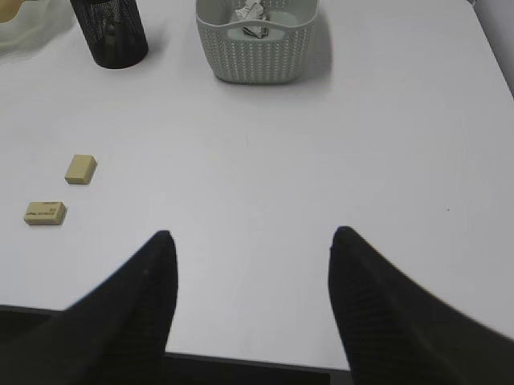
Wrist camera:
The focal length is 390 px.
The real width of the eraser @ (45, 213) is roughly 22 millimeters.
